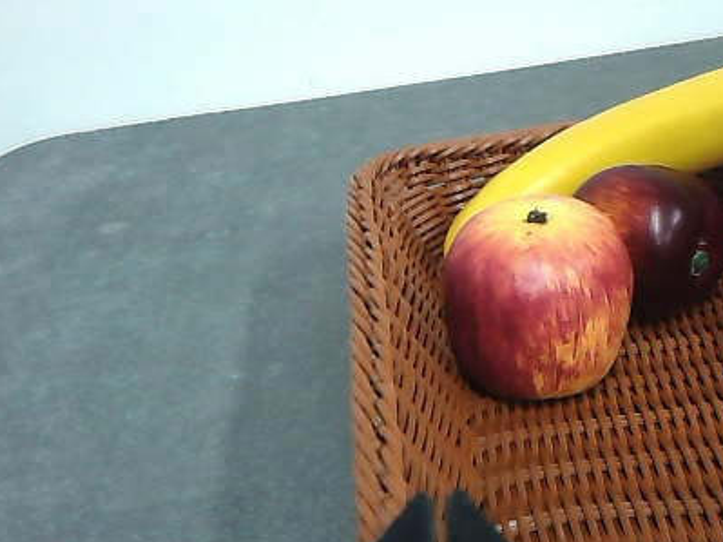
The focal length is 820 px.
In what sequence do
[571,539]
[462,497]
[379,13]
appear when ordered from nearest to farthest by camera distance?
[462,497] < [571,539] < [379,13]

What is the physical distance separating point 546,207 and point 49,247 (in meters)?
0.338

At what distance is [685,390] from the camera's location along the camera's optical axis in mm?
299

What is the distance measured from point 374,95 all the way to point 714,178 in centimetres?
37.7

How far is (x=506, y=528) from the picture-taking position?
0.258 metres

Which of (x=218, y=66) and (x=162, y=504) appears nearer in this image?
(x=162, y=504)

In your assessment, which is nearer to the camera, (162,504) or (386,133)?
(162,504)

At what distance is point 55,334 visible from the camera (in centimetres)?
42.6

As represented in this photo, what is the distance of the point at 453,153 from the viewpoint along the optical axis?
15.83 inches

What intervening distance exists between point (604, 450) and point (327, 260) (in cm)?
21.1

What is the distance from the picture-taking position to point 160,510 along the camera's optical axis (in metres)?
0.303

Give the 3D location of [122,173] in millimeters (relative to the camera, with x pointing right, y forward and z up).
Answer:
(-171, 621, 70)

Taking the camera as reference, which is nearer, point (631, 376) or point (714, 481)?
point (714, 481)

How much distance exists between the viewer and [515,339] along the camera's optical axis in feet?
0.922

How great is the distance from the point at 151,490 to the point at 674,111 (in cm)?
25.6

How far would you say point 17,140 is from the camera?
0.706 metres

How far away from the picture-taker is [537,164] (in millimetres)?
353

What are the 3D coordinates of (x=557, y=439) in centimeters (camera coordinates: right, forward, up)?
(7.0, 28.8, -6.1)

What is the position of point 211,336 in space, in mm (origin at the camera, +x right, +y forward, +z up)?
(-71, 401, -31)

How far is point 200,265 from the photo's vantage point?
1.539 ft

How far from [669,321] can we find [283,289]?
194mm

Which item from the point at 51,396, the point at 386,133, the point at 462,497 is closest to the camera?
the point at 462,497

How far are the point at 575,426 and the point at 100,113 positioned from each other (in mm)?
529
